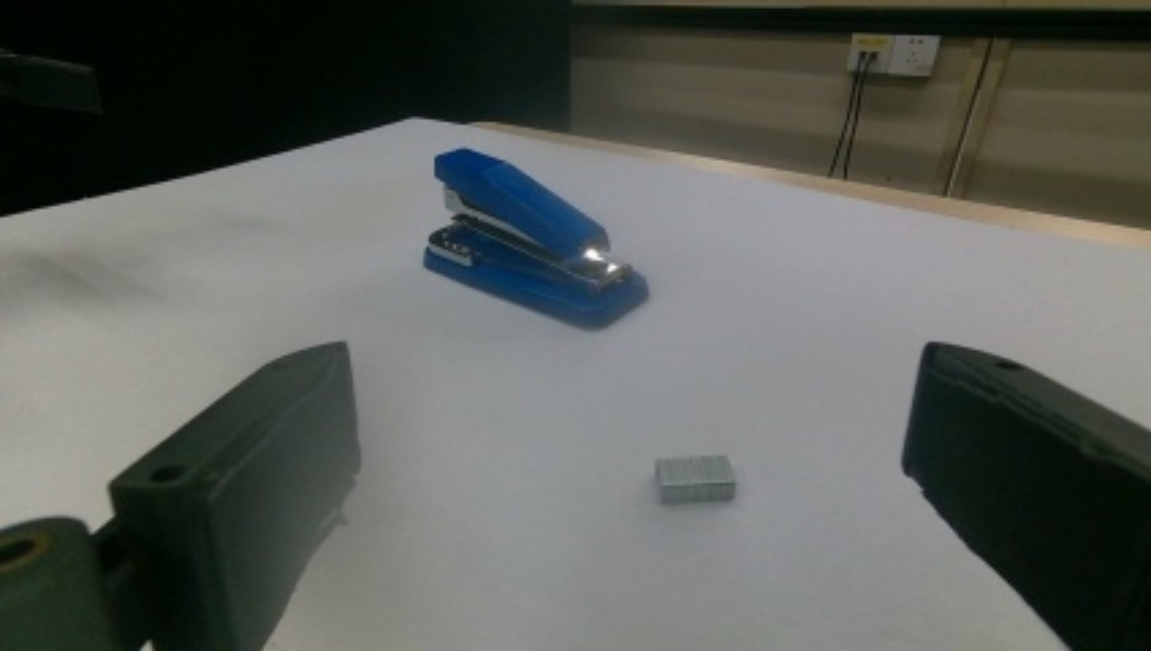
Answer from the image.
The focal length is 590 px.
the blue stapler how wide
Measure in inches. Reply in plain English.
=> Maybe 2.2 inches.
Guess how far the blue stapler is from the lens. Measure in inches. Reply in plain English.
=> The blue stapler sits about 12.1 inches away.
